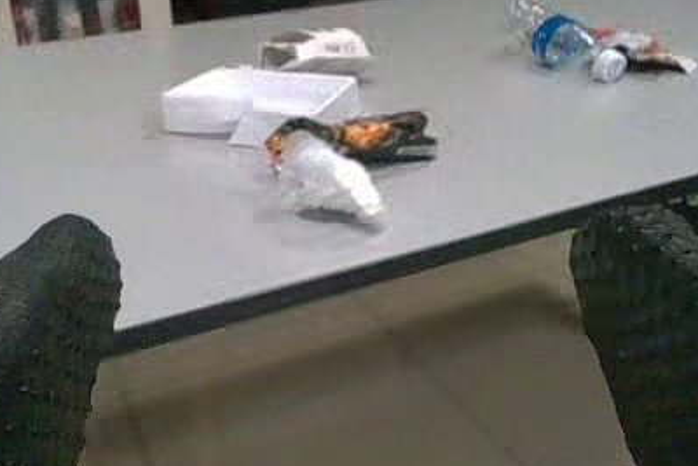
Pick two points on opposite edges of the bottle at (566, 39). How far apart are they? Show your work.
Actual span ~ 5.0 cm
Endpoints: (555, 66), (575, 20)
Span in the image = sqrt((575 - 555)**2 + (66 - 20)**2) = 50 px
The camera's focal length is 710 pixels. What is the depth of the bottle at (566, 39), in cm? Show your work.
Distance = focal length * actual span / span in the image = 710 * 5.0 / 50 = 71.0 cm
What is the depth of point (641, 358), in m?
0.084
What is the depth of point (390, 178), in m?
0.505
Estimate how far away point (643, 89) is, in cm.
66.5
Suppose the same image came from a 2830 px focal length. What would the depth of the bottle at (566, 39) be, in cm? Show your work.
Distance = focal length * actual span / span in the image = 2830 * 5.0 / 50 = 283.0 cm
